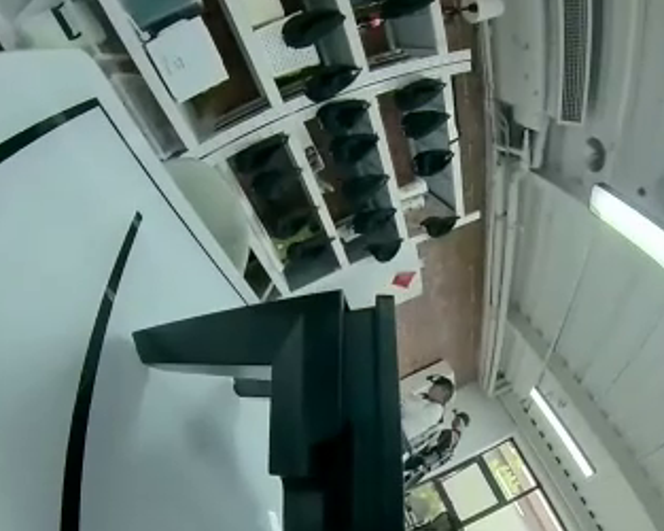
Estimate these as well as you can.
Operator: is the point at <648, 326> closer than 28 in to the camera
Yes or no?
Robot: No.
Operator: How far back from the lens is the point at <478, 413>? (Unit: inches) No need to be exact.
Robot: 174 in or so.
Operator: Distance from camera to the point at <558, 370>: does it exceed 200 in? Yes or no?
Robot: No.
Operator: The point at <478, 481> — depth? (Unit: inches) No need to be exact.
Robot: 148 in or so.
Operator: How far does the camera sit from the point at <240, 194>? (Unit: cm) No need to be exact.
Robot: Close to 189 cm.
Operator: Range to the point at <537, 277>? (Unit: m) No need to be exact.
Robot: About 3.17 m.
